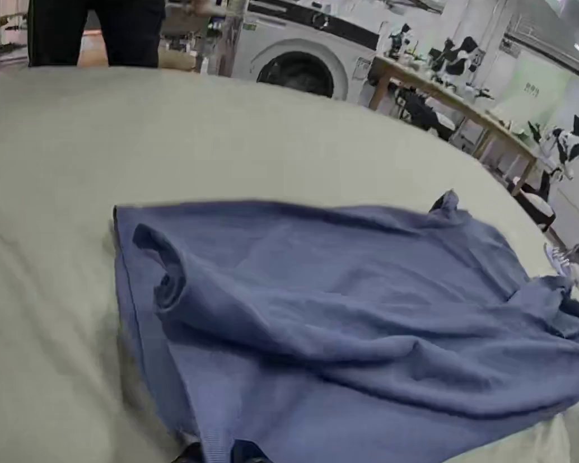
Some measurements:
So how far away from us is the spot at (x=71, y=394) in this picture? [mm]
approx. 139 millimetres
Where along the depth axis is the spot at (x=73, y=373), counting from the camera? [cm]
approx. 14.9 centimetres
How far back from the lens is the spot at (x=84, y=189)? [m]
approx. 0.283 metres
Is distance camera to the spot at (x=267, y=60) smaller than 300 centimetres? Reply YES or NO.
YES
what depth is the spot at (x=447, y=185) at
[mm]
approx. 713 millimetres
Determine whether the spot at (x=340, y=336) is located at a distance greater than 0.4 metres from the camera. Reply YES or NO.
NO
